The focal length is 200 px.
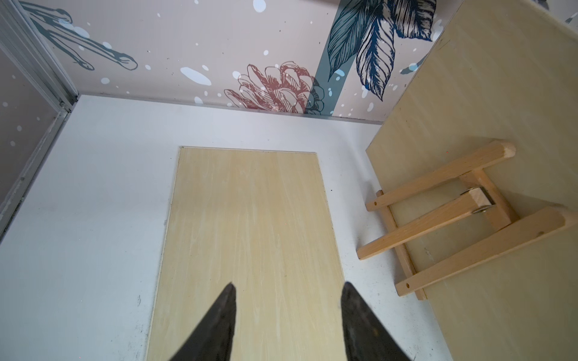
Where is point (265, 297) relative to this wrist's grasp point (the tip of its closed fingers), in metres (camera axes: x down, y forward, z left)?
(0.122, 0.214, 0.034)

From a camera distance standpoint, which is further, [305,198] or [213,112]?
[213,112]

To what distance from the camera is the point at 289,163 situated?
45.0 centimetres

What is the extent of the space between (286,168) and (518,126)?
1.093 feet

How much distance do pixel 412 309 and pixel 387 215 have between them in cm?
16.1

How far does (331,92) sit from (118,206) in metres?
0.521

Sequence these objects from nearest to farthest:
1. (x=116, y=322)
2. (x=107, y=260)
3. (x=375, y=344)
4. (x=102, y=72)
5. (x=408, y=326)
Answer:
(x=375, y=344) < (x=116, y=322) < (x=107, y=260) < (x=408, y=326) < (x=102, y=72)

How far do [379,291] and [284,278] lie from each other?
0.595 ft

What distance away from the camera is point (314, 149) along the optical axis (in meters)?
0.497

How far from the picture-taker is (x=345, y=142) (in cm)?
53.8

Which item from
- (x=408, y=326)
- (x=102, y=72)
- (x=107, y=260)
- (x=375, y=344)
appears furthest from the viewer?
(x=102, y=72)

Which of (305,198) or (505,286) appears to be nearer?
(505,286)

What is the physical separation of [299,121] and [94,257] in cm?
46.8

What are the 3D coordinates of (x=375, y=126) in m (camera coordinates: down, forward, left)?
(-0.139, 0.602, -0.260)

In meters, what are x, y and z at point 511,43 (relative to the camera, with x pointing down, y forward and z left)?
(-0.120, 0.195, -0.216)

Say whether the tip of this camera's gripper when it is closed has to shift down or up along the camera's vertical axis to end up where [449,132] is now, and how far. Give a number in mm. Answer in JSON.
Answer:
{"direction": "up", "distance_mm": 104}

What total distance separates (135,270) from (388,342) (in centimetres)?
35.8

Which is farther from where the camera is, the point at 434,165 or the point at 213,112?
the point at 213,112

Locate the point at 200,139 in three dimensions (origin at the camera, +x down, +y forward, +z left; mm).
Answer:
(-75, 435, 188)

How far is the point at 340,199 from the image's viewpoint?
44.1 centimetres

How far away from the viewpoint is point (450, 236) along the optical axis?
0.277 m

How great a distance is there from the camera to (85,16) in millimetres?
350

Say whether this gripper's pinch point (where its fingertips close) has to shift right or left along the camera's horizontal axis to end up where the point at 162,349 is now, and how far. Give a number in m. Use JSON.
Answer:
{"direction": "left", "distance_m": 0.162}

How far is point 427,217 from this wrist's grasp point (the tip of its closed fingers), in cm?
24.4

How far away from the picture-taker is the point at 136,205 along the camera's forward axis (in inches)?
13.51

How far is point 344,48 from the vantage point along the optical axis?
0.461 m

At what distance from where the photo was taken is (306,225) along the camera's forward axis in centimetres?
38.2
